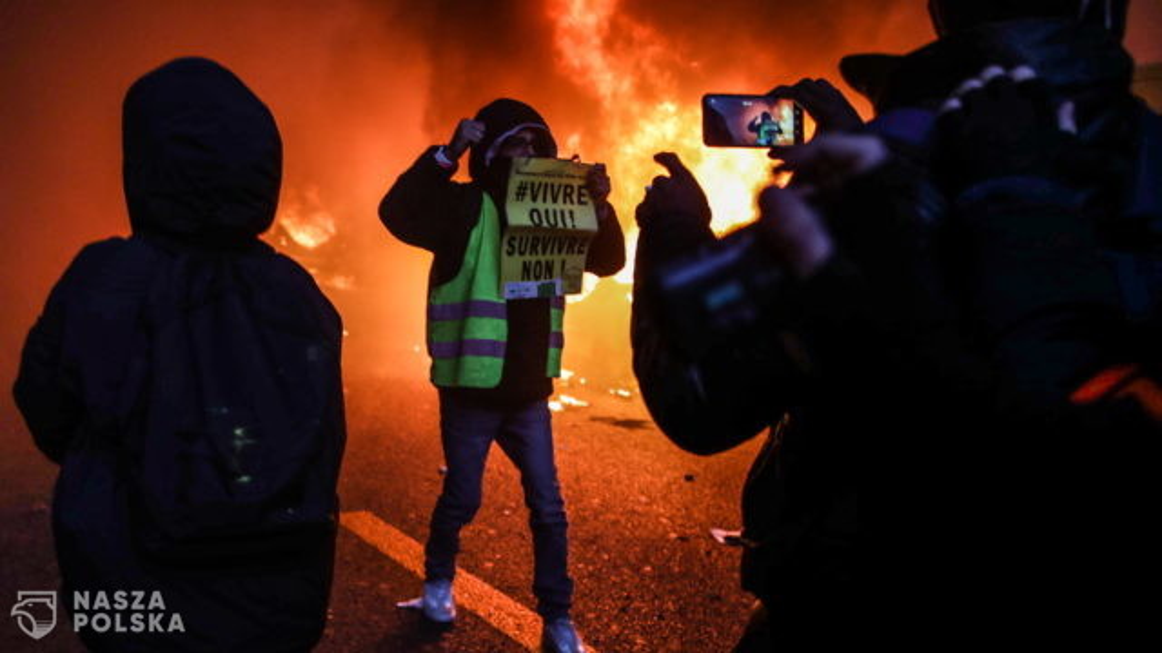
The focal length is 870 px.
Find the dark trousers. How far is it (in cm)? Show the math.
Location: (534, 479)
Edge pixels: (471, 403), (547, 617)
Span in pixels = √((547 - 471)² + (617 - 403)²) = 227 px
Physical span ≈ 63.5 cm
Distance from the camera = focal length · physical span / span in pixels = 870 · 63.5 / 227 = 243.4 cm
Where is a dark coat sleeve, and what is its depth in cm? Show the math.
Location: (709, 380)
Edge pixels: (643, 227), (738, 443)
Span in pixels = √((738 - 643)² + (443 - 227)²) = 236 px
Physical span ≈ 29.8 cm
Distance from the camera = focal length · physical span / span in pixels = 870 · 29.8 / 236 = 109.9 cm
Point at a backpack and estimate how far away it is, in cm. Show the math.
Location: (233, 412)
Edge pixels: (229, 561), (240, 253)
Span in pixels = √((240 - 229)² + (561 - 253)²) = 308 px
Physical span ≈ 49.4 cm
Distance from the camera = focal length · physical span / span in pixels = 870 · 49.4 / 308 = 139.5 cm
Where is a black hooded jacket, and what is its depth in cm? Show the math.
Location: (456, 218)
Edge pixels: (478, 113), (543, 396)
Span in pixels = √((543 - 478)² + (396 - 113)²) = 290 px
Physical span ≈ 80.9 cm
Distance from the camera = focal length · physical span / span in pixels = 870 · 80.9 / 290 = 242.7 cm
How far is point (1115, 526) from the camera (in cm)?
91.2
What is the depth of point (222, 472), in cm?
135.3
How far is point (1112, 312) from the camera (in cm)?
92.3
